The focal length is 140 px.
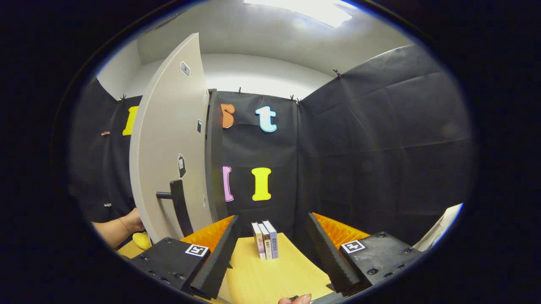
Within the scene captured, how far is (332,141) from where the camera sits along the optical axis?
19.86 inches

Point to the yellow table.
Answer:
[262, 279]

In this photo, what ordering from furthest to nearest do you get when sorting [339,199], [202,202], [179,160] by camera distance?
1. [339,199]
2. [202,202]
3. [179,160]

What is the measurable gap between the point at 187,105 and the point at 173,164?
9.3 centimetres

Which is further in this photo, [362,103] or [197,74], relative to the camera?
[362,103]

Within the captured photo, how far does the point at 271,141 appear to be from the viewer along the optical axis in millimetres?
703

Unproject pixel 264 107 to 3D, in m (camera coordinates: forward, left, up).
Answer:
(0.705, 0.036, 0.300)

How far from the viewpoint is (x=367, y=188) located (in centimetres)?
33.2

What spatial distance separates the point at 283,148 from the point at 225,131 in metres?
0.32

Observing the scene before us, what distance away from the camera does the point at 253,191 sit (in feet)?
2.08

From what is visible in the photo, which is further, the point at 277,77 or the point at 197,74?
the point at 277,77

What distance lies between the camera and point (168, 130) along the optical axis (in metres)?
0.11

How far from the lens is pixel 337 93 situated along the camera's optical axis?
1.472ft

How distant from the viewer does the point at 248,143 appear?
2.131ft

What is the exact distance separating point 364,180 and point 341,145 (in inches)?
6.88

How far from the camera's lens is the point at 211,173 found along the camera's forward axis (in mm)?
231

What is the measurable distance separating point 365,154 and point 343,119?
17.5 centimetres

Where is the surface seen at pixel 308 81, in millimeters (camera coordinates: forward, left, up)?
(1021, -339, 755)
